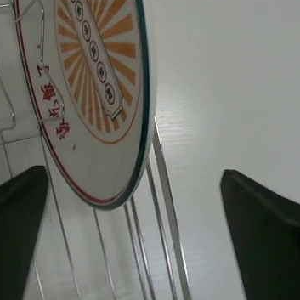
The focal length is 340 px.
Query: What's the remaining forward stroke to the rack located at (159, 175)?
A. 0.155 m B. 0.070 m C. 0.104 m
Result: C
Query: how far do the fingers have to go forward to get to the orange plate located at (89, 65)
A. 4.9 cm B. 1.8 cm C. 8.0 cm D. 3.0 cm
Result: A
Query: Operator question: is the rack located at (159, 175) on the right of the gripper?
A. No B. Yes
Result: B
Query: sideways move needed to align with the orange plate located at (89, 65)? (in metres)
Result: Left by 0.020 m
